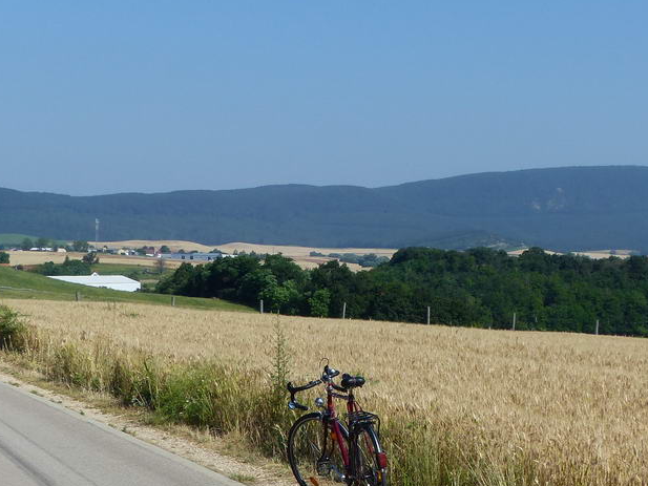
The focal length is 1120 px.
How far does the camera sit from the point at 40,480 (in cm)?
1082

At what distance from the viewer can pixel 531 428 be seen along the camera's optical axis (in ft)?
33.0

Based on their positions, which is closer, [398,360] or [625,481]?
[625,481]

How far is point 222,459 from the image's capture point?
1258 centimetres

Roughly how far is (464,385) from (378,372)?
3747 mm

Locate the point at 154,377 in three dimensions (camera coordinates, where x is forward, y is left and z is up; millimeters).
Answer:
(16596, 2511, -1998)

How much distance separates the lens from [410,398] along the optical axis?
12.5 m

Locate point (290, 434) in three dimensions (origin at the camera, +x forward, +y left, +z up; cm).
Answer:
(1065, 32, -182)

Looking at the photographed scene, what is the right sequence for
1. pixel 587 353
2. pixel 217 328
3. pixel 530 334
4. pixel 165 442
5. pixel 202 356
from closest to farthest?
pixel 165 442 < pixel 202 356 < pixel 587 353 < pixel 217 328 < pixel 530 334

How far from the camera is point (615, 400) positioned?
1552 centimetres

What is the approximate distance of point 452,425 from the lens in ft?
34.4

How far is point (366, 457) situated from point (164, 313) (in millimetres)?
45668

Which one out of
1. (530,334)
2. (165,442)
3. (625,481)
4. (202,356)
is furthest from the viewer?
(530,334)

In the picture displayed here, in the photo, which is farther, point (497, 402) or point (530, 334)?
point (530, 334)

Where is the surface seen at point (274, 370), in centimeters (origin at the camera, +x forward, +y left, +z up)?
(1560, 69, -177)

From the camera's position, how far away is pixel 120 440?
536 inches

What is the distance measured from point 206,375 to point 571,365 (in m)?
12.2

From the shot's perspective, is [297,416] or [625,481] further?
[297,416]

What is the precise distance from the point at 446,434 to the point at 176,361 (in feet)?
26.5

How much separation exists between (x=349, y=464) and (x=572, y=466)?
2051mm

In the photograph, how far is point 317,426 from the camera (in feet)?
34.1

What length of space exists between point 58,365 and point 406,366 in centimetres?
661

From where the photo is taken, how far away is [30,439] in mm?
13551
